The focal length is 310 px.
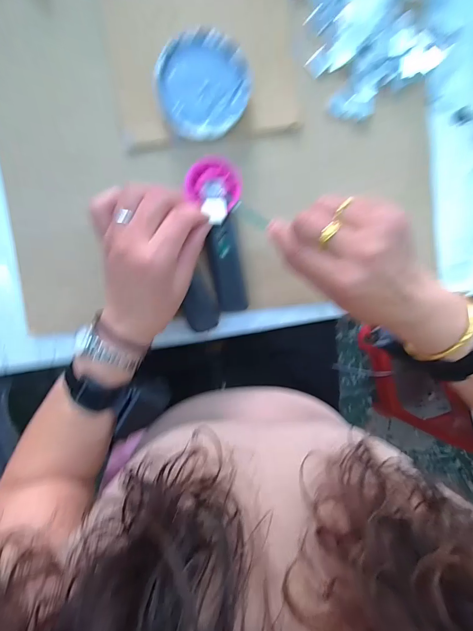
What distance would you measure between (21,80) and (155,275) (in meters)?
0.257

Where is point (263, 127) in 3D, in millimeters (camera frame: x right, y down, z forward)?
(32, -220, 361)

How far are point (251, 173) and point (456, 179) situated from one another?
0.266m

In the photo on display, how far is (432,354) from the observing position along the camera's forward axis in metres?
0.272

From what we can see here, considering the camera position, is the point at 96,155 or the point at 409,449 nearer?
the point at 96,155

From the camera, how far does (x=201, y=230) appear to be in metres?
0.292

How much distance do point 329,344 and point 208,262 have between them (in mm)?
327

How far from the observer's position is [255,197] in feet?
1.216

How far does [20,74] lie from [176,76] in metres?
0.155

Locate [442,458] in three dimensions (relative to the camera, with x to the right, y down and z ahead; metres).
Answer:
(0.797, 0.553, 1.194)

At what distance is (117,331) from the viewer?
0.282m

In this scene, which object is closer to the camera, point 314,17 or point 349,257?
point 349,257

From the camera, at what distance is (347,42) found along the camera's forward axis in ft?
1.163

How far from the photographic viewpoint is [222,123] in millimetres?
347

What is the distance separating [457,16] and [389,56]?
95 millimetres

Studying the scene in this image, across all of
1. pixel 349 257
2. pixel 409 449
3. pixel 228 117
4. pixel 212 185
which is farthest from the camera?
pixel 409 449

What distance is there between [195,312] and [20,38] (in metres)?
0.332

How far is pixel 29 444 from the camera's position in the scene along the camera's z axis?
0.298 m

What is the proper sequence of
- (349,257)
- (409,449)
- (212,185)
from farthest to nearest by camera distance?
(409,449) > (212,185) > (349,257)

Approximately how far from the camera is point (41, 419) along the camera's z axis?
303 mm

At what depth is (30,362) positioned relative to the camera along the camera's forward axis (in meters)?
0.361

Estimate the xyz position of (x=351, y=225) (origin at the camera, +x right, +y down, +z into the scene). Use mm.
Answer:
(82, -64, 218)

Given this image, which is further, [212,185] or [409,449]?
[409,449]
